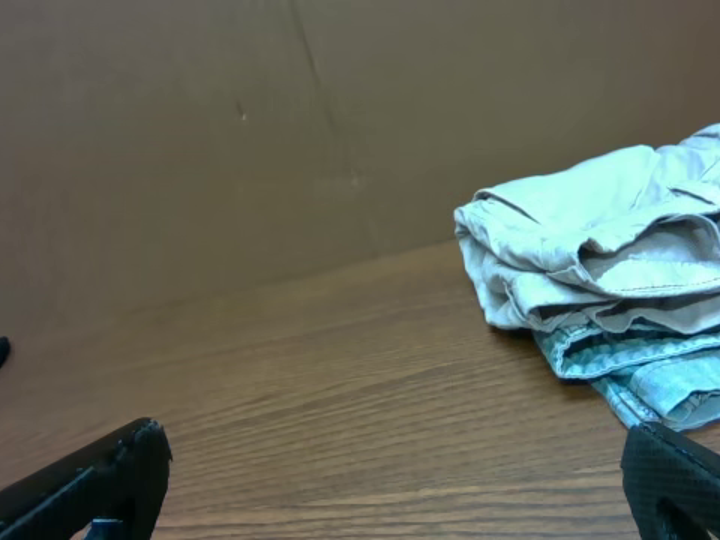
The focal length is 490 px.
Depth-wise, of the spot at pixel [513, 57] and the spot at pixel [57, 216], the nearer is the spot at pixel [513, 57].
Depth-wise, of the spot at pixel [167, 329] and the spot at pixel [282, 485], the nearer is the spot at pixel [282, 485].
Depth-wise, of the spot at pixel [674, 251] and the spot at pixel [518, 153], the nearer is the spot at pixel [674, 251].
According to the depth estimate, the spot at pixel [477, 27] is 49.8 centimetres from the camera.
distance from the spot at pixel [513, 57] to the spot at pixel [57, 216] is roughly 61.5 centimetres
